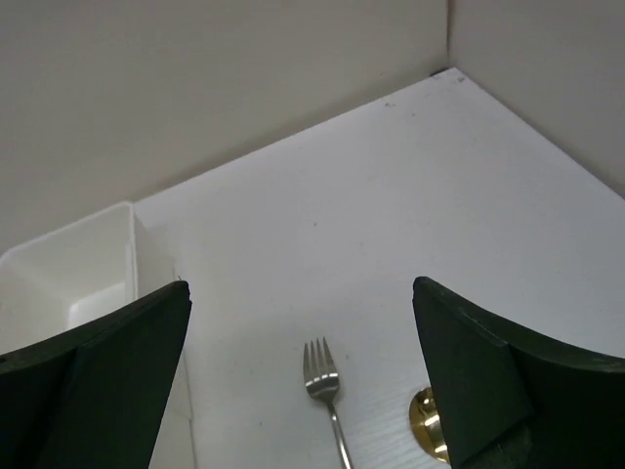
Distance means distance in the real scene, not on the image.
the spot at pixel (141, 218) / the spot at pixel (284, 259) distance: 8.9 in.
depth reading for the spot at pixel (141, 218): 19.7 in.
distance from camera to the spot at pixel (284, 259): 15.6 in.
